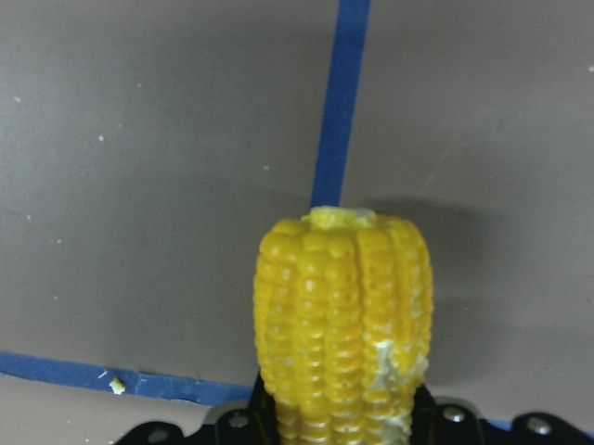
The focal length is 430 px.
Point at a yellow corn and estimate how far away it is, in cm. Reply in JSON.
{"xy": [343, 287], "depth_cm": 10.5}
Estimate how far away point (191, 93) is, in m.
0.142
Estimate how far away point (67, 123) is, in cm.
14.5
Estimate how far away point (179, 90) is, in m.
0.142
